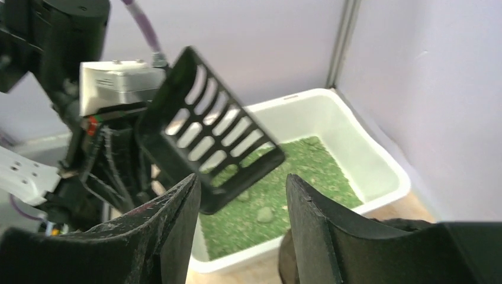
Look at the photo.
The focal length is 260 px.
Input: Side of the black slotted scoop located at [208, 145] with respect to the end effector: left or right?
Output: left
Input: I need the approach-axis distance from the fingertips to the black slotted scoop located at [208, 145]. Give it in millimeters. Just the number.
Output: 66
